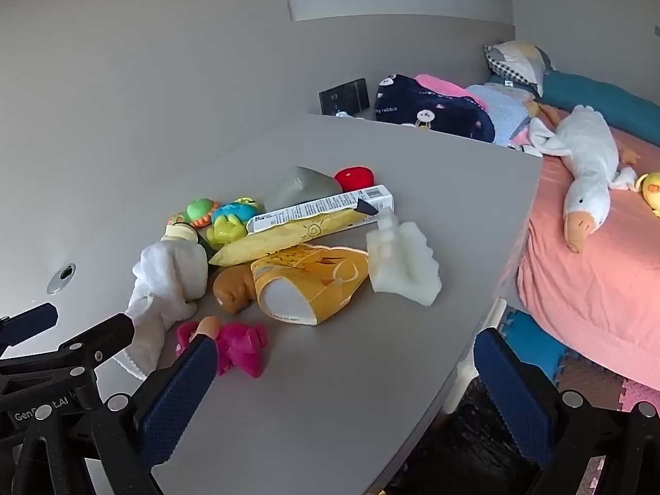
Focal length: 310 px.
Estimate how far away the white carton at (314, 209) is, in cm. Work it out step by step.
Real size ≈ 14.6 cm
Opposite edges: (249, 220), (392, 196)
Apparent size = √((392 - 249)² + (220 - 196)²) = 145 px
Depth = focal length × real size / apparent size = 310 × 14.6 / 145 = 31.2 cm
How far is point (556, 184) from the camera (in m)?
0.792
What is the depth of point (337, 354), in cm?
21.0
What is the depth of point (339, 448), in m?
0.158
